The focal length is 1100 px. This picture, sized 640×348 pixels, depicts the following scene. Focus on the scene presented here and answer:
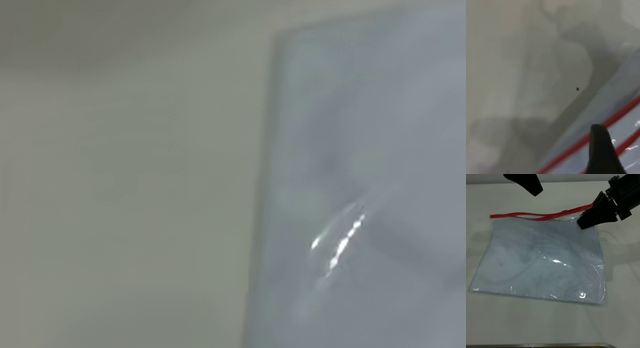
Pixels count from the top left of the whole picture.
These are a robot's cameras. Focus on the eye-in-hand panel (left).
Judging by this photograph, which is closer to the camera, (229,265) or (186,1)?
(229,265)

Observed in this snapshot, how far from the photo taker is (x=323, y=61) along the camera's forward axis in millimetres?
382

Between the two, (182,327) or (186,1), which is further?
(186,1)

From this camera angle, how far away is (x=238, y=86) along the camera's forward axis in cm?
39.1

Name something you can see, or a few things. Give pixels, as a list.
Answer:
- bag [454, 336]

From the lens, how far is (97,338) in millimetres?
347

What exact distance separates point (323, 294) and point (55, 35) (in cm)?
18.6

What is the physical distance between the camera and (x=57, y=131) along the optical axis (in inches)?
16.37

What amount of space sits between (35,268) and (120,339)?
0.166 feet

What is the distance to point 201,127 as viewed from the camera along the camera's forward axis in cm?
38.6

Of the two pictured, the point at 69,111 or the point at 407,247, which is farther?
the point at 69,111

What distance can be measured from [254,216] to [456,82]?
0.251 feet

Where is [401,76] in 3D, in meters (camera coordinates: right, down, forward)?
(0.055, -0.031, 0.363)

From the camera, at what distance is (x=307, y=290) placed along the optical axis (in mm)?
326

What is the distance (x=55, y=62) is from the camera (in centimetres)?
44.2

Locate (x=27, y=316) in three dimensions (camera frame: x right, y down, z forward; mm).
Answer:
(-68, 47, 365)

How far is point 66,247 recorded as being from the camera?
378 mm

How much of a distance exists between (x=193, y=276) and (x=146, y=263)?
0.020 meters
